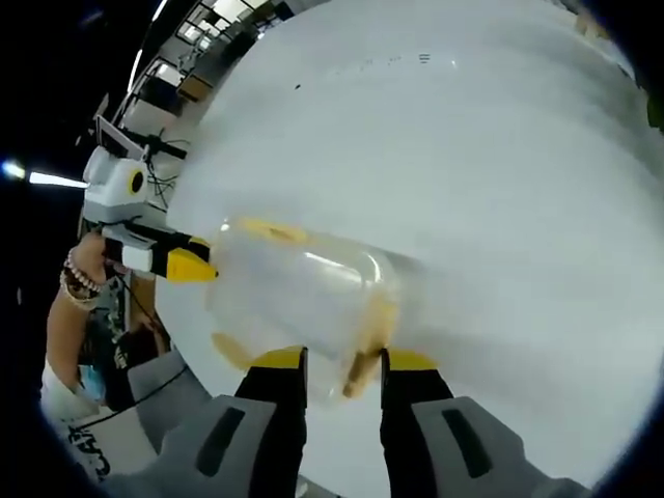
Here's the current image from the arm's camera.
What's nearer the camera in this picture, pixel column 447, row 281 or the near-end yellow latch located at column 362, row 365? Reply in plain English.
The nearer one is the near-end yellow latch located at column 362, row 365.
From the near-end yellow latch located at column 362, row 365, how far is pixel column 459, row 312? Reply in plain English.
roughly 9.0 centimetres
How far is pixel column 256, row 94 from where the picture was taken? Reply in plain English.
Approximately 36.8 centimetres.
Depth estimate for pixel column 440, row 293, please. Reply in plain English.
Pixel column 440, row 293 sits about 16.1 centimetres away.
